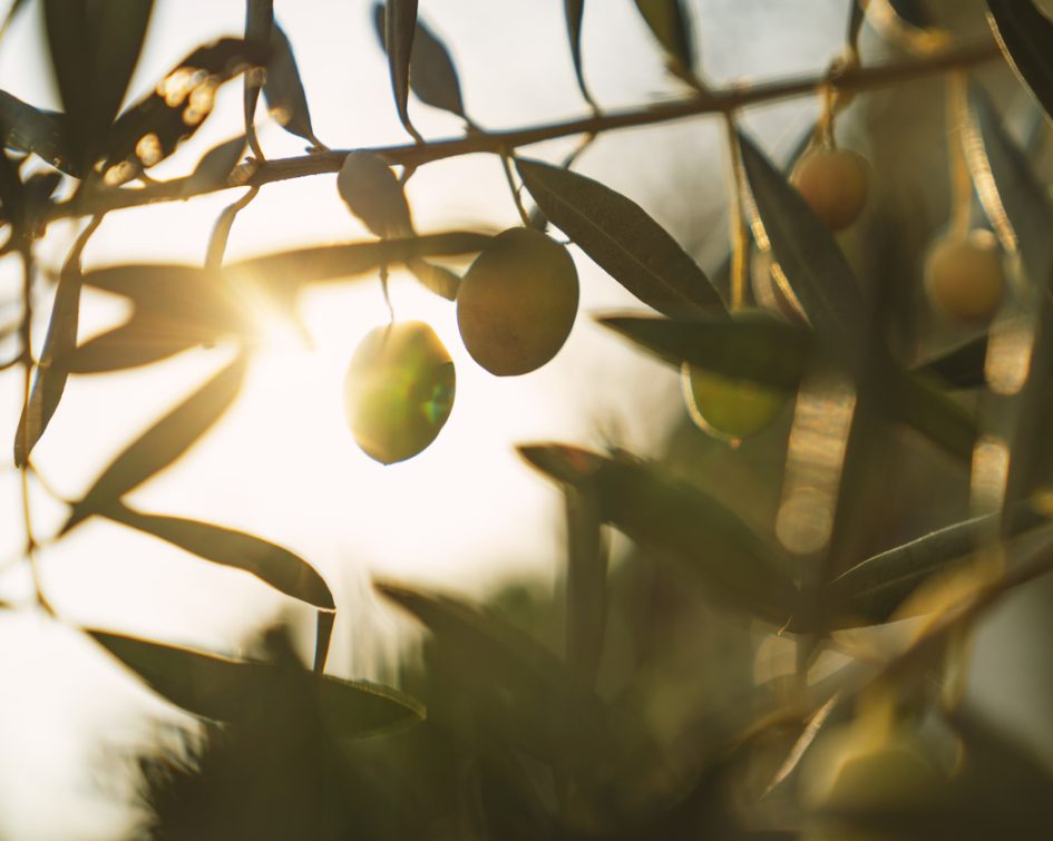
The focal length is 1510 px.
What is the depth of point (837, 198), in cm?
27.5
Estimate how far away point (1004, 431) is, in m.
0.188
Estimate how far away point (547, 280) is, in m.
0.231
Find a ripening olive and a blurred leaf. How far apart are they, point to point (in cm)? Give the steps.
Ripening olive: pixel (517, 302), depth ≈ 22.7 cm
Blurred leaf: pixel (252, 687), depth ≈ 21.4 cm
Gap in the image plane ≈ 6.7 cm
Depth gap = 22.7 - 21.4 = 1.3 cm
Total distance = sqrt(gap in the image plane^2 + depth gap^2) = sqrt(6.7^2 + 1.3^2) = 6.8 cm
